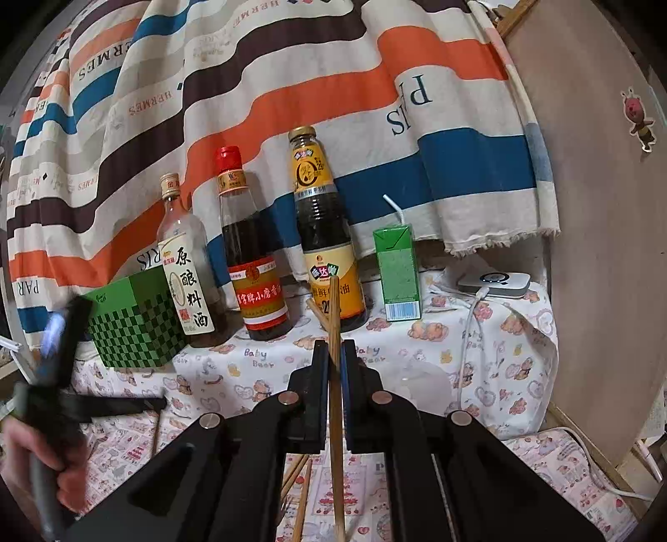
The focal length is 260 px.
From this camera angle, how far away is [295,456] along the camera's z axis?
275mm

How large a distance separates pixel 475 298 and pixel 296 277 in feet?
0.749

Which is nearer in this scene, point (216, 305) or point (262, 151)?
point (262, 151)

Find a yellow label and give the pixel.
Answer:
[351,278]

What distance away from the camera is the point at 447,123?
19.0 cm

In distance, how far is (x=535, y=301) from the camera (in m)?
0.246

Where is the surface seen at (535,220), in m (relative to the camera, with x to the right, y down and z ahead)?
(0.232, -0.070, 0.220)

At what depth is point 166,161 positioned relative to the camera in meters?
0.338

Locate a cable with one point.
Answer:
(466, 340)

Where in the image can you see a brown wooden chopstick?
(336, 417)

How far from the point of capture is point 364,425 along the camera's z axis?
0.219 feet

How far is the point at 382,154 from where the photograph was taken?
29.6 cm

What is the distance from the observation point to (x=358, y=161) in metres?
0.297

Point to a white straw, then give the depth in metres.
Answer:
[397, 207], 0.303 metres

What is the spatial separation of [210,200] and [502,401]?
512mm

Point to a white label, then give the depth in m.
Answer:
(183,267), 0.301 m

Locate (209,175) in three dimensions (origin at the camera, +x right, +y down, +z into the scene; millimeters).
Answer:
(-173, -146, 302)

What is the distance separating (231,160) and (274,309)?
0.201 m

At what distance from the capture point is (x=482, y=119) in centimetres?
20.5

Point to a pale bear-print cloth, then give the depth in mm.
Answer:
(417, 345), 275 mm

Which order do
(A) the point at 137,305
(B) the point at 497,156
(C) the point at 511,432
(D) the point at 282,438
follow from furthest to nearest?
(C) the point at 511,432 → (A) the point at 137,305 → (B) the point at 497,156 → (D) the point at 282,438

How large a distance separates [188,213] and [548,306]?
0.501 metres
